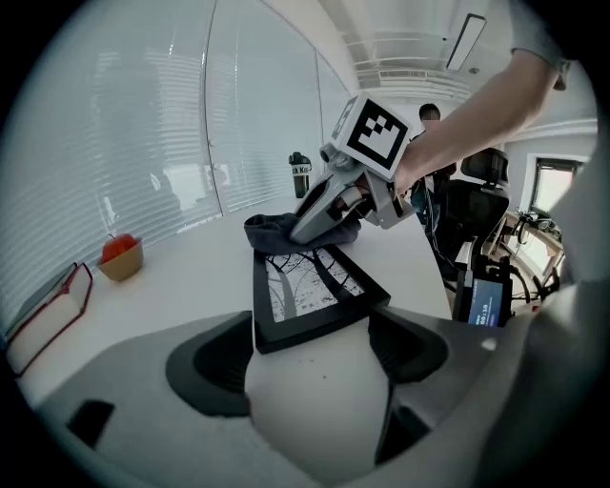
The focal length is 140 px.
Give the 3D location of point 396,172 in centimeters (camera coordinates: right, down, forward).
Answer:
(10.5, -8.1, 14.3)

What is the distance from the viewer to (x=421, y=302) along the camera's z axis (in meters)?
0.120

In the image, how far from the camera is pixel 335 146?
12.1 cm

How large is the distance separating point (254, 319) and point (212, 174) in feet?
1.985

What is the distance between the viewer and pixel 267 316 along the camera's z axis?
10.0 cm

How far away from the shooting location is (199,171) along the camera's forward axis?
435mm

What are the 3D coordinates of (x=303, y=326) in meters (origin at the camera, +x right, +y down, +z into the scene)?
(-0.003, 0.065, 0.102)

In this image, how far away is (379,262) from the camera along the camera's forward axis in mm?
190

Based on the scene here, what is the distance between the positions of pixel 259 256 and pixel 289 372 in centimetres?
15.5

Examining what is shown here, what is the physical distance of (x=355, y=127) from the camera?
0.337 ft

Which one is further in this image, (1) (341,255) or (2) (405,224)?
(2) (405,224)

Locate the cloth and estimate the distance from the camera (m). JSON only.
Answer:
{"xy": [271, 233], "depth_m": 0.189}

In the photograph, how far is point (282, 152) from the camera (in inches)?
30.77

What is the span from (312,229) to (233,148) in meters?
0.619

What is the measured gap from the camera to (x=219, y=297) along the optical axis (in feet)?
0.475

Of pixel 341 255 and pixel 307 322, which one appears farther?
pixel 341 255

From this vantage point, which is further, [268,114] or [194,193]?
[268,114]

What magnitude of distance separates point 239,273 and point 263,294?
0.092 m
